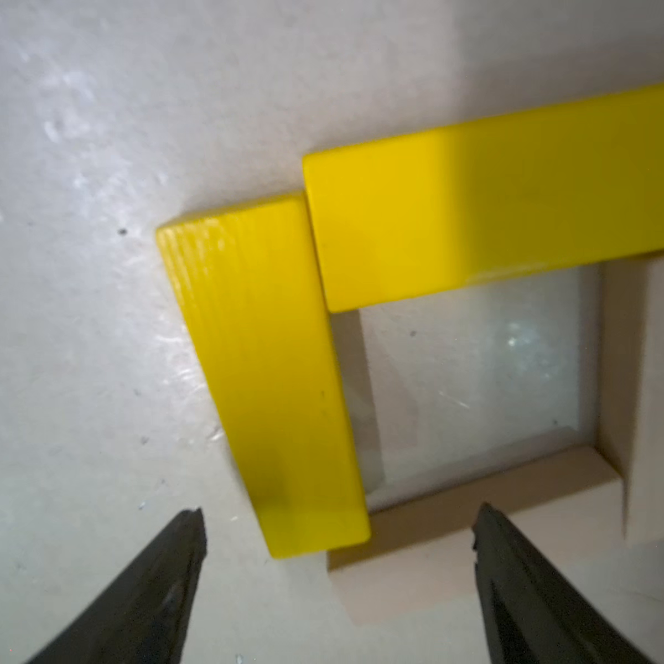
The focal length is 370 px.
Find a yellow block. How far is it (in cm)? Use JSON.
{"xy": [240, 257], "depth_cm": 7.6}
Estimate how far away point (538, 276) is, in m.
0.10
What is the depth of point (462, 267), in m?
0.08
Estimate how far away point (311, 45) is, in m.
0.08
